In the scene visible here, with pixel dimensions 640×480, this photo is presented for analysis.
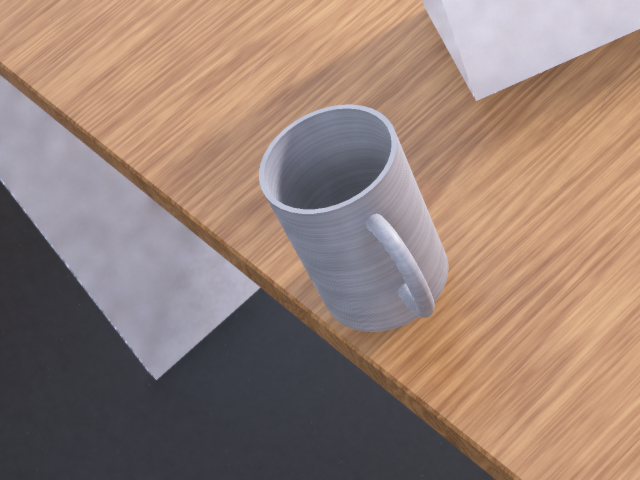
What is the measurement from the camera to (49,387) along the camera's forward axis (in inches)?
81.15

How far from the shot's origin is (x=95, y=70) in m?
0.984

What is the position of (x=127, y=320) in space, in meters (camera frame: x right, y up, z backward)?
(-0.288, -0.120, -1.900)

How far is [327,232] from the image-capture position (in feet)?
2.186

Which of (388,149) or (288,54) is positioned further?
(288,54)

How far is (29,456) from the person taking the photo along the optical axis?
1.983m

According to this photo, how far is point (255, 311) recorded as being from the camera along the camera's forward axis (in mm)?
2018

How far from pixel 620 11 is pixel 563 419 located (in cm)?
28.5

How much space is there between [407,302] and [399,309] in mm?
17

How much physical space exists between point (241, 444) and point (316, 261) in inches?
47.65

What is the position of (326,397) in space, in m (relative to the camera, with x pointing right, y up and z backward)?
(0.010, -0.231, -1.866)

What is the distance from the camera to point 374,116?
68.9 cm

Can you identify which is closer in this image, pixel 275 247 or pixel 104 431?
pixel 275 247

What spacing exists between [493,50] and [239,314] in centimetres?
127.2

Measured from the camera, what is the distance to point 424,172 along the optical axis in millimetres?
800

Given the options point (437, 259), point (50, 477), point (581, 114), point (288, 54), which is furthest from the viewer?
point (50, 477)

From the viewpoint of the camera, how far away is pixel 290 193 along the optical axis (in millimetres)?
720
